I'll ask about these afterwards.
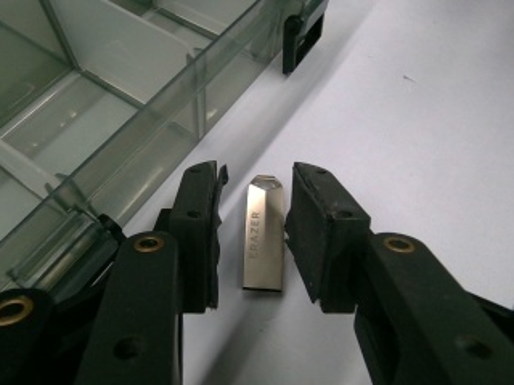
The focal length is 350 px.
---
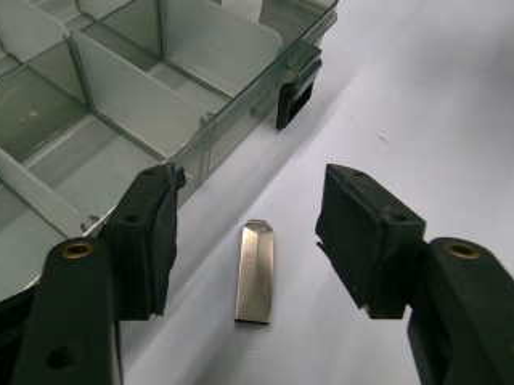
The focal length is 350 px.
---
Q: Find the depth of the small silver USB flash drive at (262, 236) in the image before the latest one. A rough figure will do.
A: About 4 inches
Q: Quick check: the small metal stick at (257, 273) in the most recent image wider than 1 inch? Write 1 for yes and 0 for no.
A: 0
